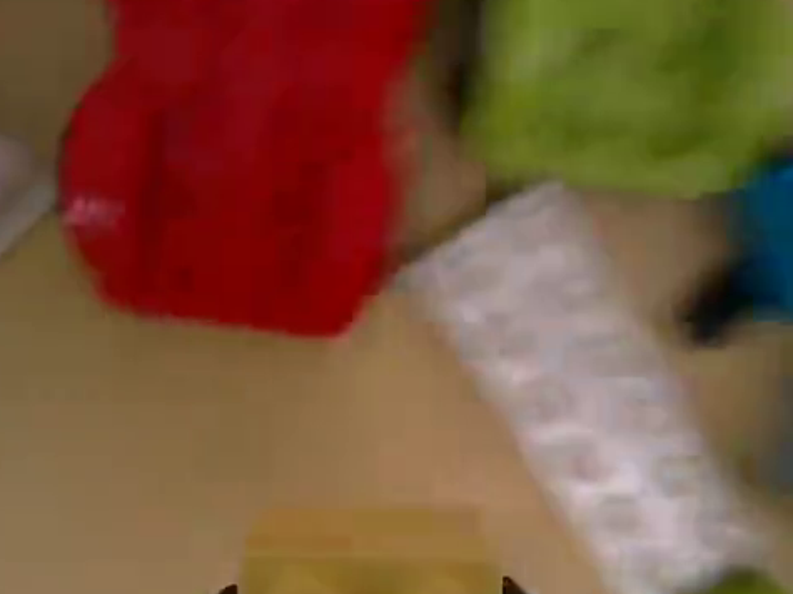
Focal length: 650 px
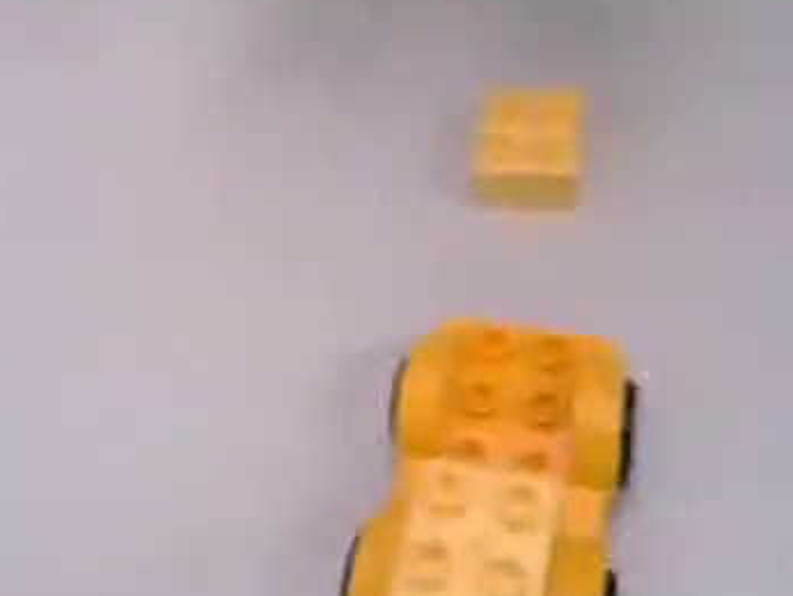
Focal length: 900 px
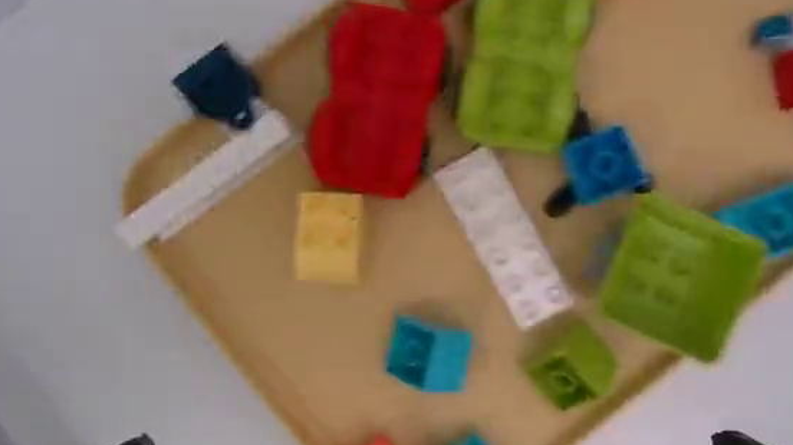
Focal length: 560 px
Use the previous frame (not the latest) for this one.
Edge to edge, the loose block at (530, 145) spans 35 millimetres.
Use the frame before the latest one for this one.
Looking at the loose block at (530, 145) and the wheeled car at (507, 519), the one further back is the loose block.
